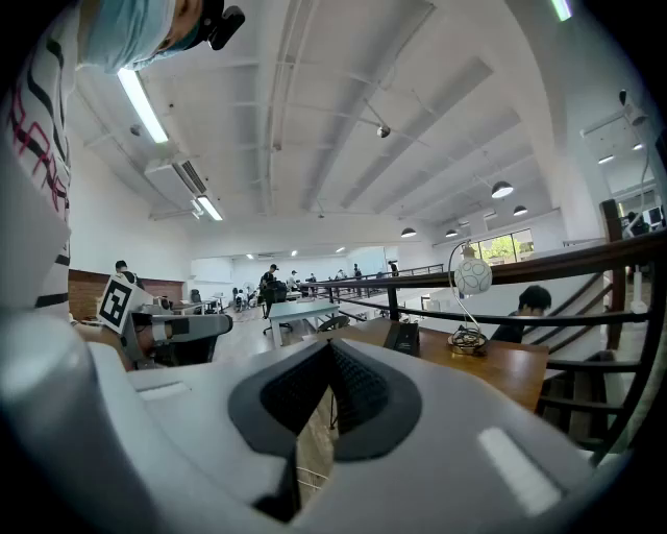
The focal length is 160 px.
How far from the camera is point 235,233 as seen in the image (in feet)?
15.894

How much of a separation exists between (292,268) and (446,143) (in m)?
6.091

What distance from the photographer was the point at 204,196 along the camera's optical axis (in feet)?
8.354

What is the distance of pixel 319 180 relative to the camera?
13.106 ft

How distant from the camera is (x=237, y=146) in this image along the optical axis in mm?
2363

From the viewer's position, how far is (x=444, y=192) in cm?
447.3

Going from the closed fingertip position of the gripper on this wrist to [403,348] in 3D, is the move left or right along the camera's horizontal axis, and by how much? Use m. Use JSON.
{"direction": "right", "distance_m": 0.290}

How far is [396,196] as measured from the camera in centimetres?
498.1

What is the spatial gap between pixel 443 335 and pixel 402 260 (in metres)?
5.824

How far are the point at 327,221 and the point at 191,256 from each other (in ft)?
16.296

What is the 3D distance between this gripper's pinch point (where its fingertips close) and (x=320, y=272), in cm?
597.4

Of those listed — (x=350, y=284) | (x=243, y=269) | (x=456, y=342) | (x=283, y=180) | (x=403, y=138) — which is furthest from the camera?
(x=243, y=269)

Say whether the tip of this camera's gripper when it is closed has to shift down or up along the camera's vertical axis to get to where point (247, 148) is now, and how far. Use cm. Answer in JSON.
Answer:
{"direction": "up", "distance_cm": 234.2}

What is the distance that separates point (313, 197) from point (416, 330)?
4.788 meters

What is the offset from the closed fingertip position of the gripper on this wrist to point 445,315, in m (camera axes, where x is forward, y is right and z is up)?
(0.628, 0.634, -0.224)

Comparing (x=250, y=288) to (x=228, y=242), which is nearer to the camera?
(x=228, y=242)

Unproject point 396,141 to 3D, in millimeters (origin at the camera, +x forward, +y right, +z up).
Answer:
(2884, 1477, 2789)

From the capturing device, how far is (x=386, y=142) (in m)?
2.914

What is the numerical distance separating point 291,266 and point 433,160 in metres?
5.722

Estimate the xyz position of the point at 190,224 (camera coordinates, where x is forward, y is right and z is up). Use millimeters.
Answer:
(4392, -4949, 1416)

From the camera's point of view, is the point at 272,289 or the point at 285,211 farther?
the point at 285,211

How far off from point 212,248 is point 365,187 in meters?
5.362

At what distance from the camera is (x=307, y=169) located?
140.11 inches

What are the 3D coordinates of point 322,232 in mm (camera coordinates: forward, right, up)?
(5458, -297, 1154)

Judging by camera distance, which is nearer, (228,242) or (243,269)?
(228,242)

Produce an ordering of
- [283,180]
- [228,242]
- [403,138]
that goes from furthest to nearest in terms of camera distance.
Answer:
[228,242]
[283,180]
[403,138]

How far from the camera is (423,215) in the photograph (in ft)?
18.639
